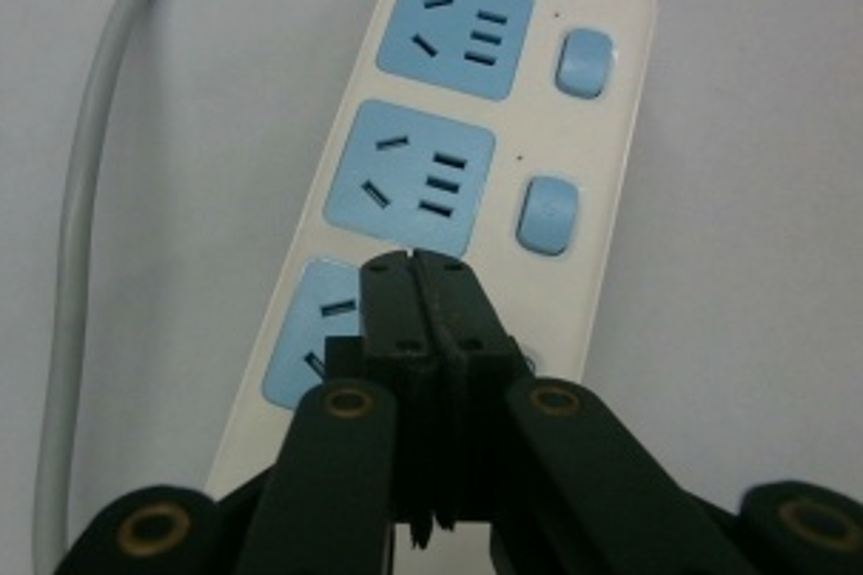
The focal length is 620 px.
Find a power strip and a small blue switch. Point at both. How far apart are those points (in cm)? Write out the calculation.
Power strip: pixel (474, 166), depth: about 14.8 cm
Small blue switch: pixel (551, 194), depth: about 14.5 cm
Gap in the image plane: about 1.9 cm
Depth gap = 14.8 - 14.5 = 0.3 cm
Total distance = sqrt(gap in the image plane^2 + depth gap^2) = sqrt(1.9^2 + 0.3^2) = 1.9 cm
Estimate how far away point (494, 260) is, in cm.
14.3
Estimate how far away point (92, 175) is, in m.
0.158
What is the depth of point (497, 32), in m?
0.157
